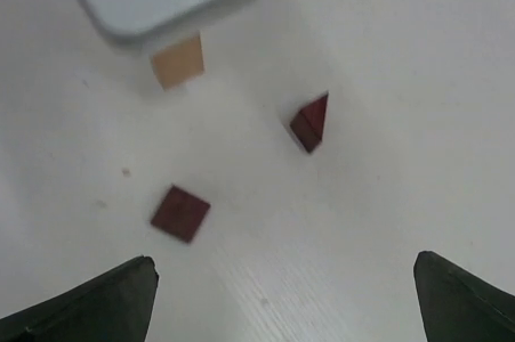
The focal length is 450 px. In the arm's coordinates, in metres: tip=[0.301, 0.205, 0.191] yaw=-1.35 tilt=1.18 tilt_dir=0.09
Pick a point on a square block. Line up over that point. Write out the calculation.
Square block: pixel (180, 213)
Going straight down, the gripper lands at: (223, 303)
Offset right in the image ≈ -0.031 m
Offset up in the image ≈ 0.056 m
Image right, in the arm's axes = (cos(yaw), sin(yaw)) = (cos(-1.35), sin(-1.35)) = (0.219, -0.976)
Image up, in the arm's axes = (-sin(yaw), cos(yaw)) = (0.976, 0.219)
Move = offset right × image right + offset up × image up = -0.031 × (0.219, -0.976) + 0.056 × (0.976, 0.219) = (0.048, 0.043) m
Target = tip + move = (0.301, 0.205) + (0.048, 0.043) = (0.349, 0.248) m
Length of the move = √(0.048² + 0.043²) = 0.064 m
Lined up to begin with (within 0.02 m)? 0.064 ≥ 0.02, so no
